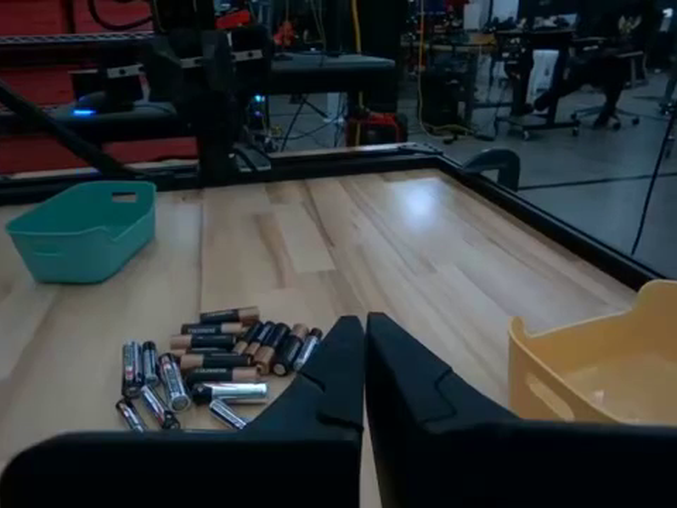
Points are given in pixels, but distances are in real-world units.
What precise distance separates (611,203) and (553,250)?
2.94 meters

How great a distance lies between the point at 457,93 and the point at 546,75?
801 mm

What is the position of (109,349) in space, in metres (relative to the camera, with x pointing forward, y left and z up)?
(0.347, 0.180, -0.075)

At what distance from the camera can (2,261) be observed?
480 millimetres

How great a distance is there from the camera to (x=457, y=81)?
15.032ft

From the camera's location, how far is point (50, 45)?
2190 millimetres

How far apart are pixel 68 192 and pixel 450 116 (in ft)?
15.13

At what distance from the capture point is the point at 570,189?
324.6 centimetres

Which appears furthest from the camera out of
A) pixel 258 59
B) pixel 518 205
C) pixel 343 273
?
pixel 518 205

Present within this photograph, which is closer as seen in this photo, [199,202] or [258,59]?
[258,59]

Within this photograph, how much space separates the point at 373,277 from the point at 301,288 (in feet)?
0.24

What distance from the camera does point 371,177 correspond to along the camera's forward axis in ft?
2.46

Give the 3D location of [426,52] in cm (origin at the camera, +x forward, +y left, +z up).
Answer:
(471.7, -88.4, 203.8)

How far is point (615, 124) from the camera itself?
475.9 centimetres

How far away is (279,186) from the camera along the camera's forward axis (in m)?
0.71

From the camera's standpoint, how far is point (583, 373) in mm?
325

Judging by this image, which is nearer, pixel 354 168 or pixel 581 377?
pixel 581 377

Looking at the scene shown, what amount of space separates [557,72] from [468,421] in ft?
16.52

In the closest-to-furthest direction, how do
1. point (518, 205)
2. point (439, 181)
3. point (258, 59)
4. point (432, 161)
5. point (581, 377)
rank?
point (581, 377) → point (258, 59) → point (518, 205) → point (439, 181) → point (432, 161)

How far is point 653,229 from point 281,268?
2.84 m

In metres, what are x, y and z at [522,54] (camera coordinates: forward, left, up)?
(4.408, -1.717, 1.872)

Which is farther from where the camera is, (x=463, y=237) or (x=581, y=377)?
(x=463, y=237)

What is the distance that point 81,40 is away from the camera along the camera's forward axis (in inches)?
85.24
